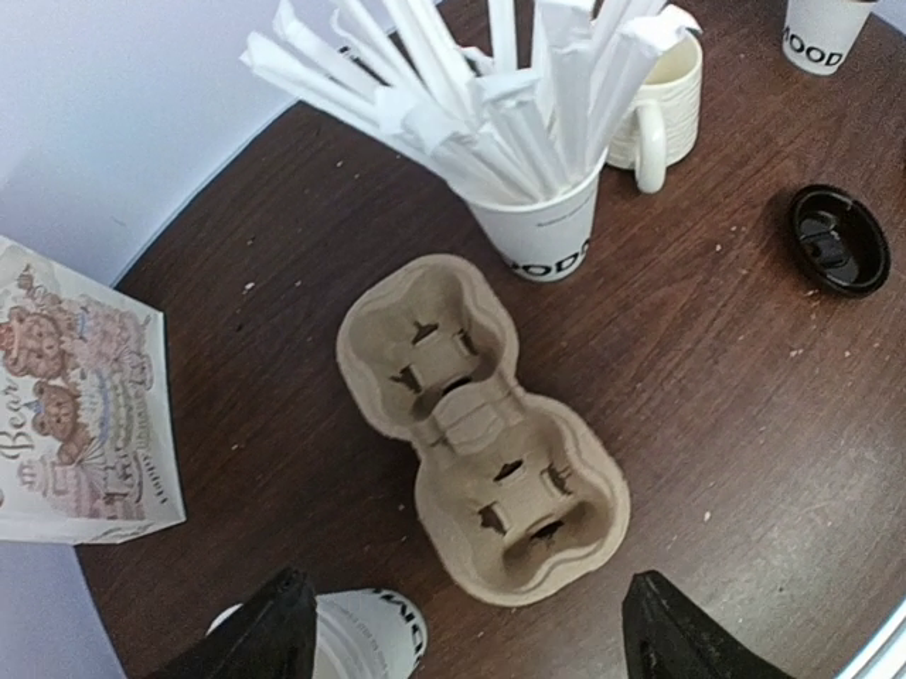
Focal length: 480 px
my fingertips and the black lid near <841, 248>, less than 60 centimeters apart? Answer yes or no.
Yes
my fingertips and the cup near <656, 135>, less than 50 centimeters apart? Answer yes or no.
Yes
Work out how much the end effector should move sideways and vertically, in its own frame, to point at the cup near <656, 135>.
Right: 11.3 centimeters / up: 10.3 centimeters
